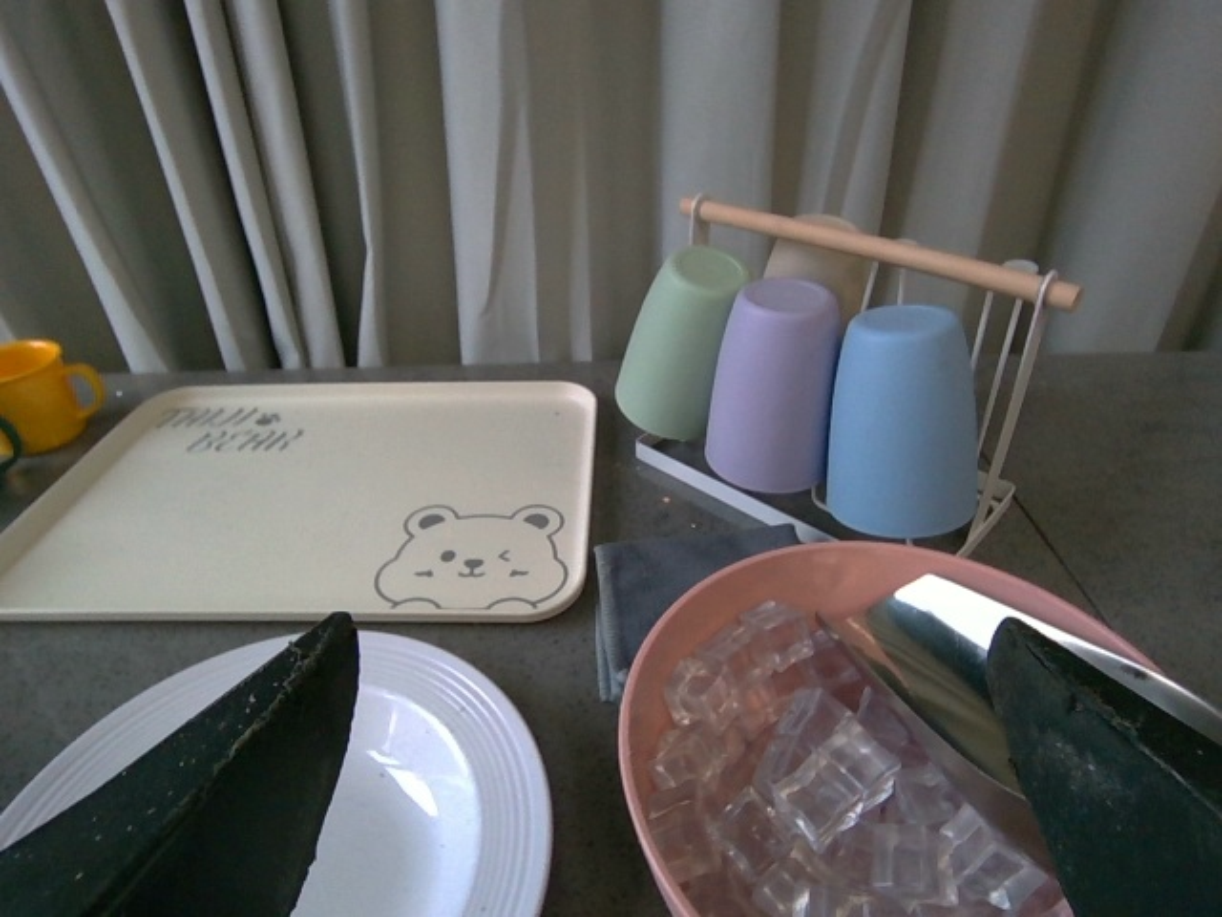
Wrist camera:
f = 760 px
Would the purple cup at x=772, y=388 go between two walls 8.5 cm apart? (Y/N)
Y
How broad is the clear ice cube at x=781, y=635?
2.7 cm
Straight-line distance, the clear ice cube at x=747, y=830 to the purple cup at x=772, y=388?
22.3 cm
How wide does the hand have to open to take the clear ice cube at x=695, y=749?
2.1 cm
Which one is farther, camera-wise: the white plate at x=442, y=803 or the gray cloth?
the gray cloth
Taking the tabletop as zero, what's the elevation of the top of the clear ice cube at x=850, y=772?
6.7 cm
